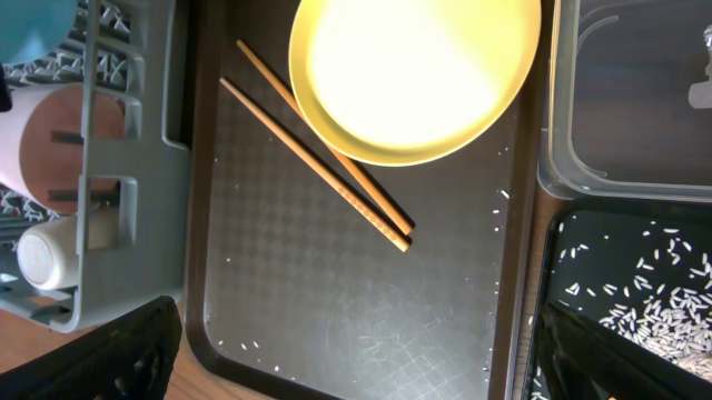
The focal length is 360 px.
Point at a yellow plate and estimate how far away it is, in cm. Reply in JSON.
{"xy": [408, 67], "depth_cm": 27.7}
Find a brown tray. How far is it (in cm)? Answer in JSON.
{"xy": [364, 316], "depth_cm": 29.5}
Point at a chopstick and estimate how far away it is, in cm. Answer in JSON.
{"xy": [392, 233], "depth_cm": 28.3}
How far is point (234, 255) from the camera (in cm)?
34.9
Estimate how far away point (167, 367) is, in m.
0.09
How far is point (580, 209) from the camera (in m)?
0.23
